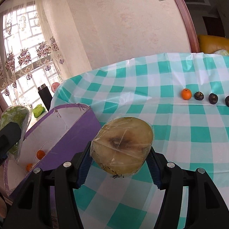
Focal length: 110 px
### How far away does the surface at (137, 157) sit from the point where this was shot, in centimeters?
~8.7 cm

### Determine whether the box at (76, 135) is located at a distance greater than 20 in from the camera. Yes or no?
no

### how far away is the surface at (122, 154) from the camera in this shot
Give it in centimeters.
~9.1 cm

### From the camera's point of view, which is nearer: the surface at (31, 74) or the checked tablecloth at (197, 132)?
the checked tablecloth at (197, 132)

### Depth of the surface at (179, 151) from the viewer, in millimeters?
~202 mm

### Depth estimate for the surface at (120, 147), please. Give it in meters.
~0.096 m

